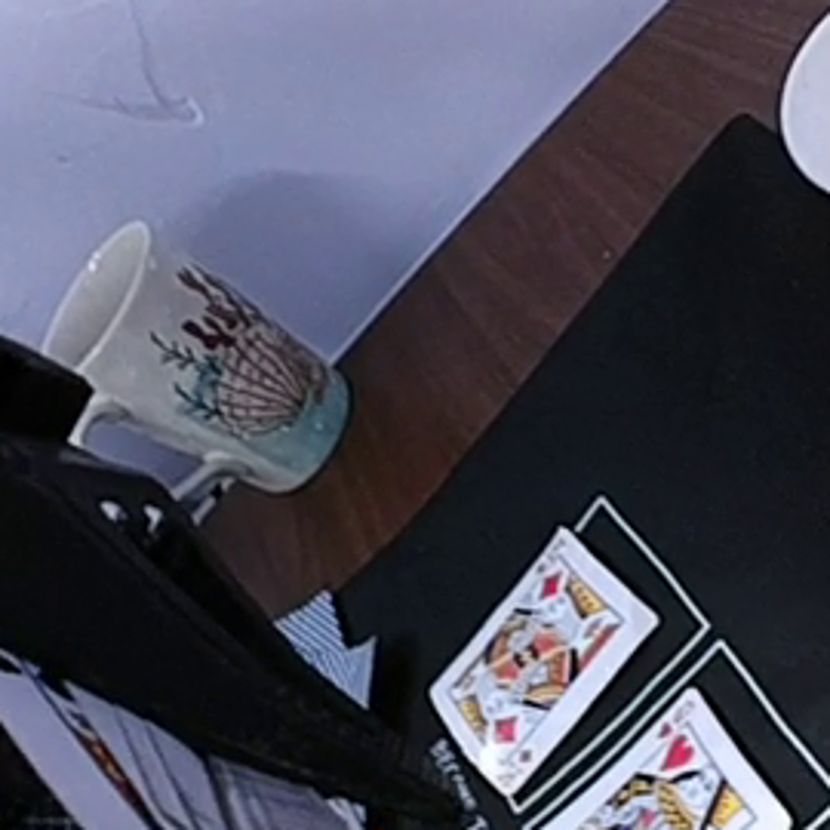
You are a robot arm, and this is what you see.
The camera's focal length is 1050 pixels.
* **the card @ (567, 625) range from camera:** 37.0 cm.
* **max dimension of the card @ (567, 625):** 8.5 cm.
